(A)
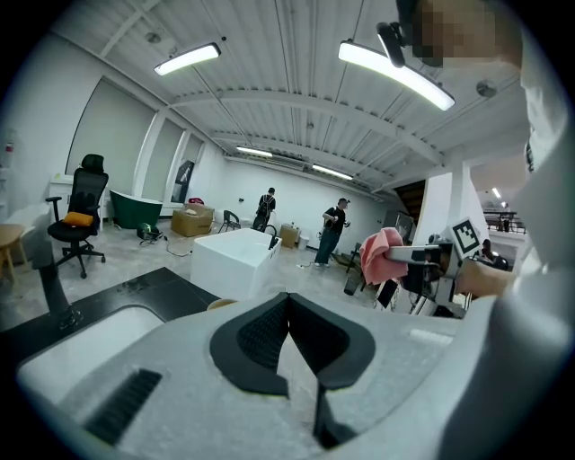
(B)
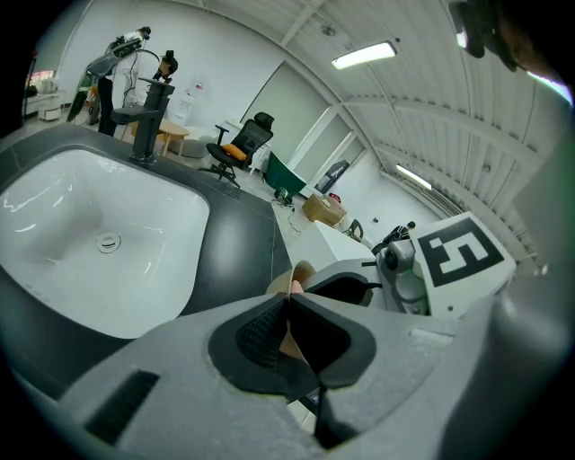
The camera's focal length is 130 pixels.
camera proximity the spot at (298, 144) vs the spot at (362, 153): the spot at (298, 144)
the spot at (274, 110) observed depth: 2.56 m
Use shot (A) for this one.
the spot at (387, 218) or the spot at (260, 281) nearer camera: the spot at (260, 281)
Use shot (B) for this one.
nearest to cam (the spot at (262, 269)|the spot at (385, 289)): the spot at (385, 289)
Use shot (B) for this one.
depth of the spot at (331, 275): 0.14 m
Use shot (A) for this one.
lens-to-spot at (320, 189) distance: 4.59 m
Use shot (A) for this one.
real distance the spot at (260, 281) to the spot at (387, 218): 5.02 m
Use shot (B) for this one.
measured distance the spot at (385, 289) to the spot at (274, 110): 3.70 m
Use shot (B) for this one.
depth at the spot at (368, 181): 4.45 m
